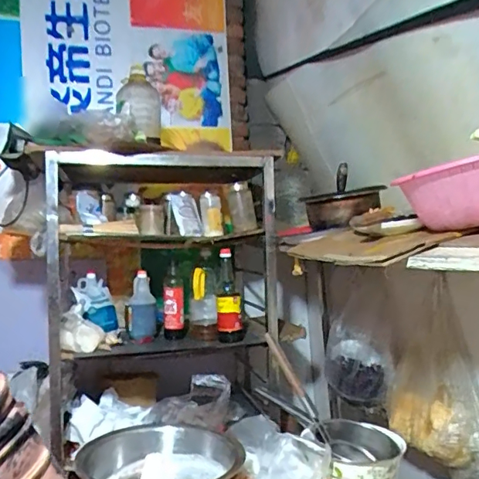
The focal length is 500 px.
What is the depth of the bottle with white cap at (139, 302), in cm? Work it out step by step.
Edges: (141, 269), (141, 342)
Physical size ≈ 22.9 cm
Size in pixels = 342 − 269 = 73 px
Distance = focal length × physical size / size in pixels = 500 × 22.9 / 73 = 156.8 cm
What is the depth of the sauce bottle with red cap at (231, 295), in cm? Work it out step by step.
Edges: (223, 247), (232, 342)
Physical size ≈ 29.3 cm
Size in pixels = √((232 − 223)² + (342 − 247)²) = 95 px
Distance = focal length × physical size / size in pixels = 500 × 29.3 / 95 = 154.2 cm
